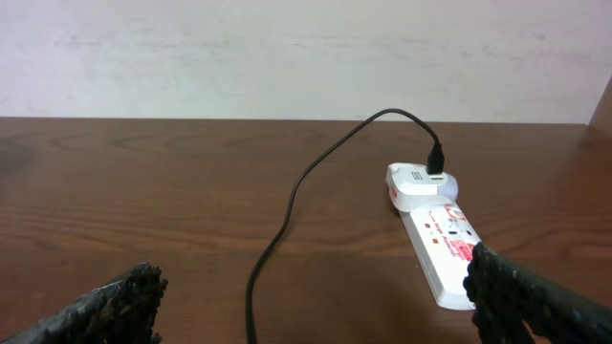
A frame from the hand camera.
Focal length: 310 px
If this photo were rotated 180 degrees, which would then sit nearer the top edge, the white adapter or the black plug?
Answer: The white adapter
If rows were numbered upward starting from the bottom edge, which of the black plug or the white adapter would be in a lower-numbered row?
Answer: The white adapter
